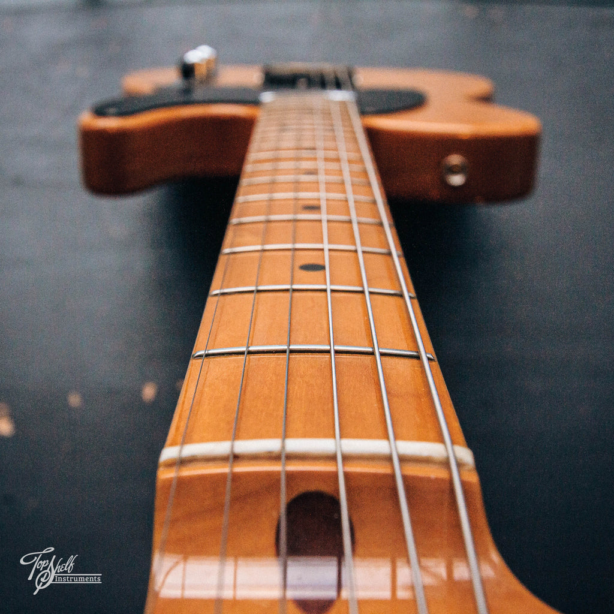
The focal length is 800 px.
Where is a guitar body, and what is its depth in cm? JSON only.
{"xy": [387, 134], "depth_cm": 47.5}
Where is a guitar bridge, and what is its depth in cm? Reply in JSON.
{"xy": [307, 76], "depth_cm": 62.8}
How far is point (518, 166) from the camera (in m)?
0.468
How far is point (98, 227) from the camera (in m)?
0.578
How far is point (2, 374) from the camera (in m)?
0.408
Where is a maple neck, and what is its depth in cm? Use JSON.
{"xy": [312, 297], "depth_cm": 27.0}
